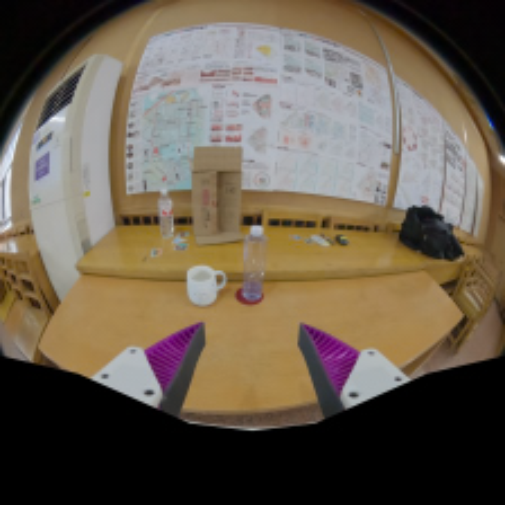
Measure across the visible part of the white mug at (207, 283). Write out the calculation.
Physical size ≈ 10.9 cm
Edge pixels: (207, 267), (207, 303)
Size in the image = 303 - 267 = 36 px
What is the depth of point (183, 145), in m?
0.88
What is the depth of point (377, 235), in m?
1.13
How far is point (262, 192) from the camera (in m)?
1.05
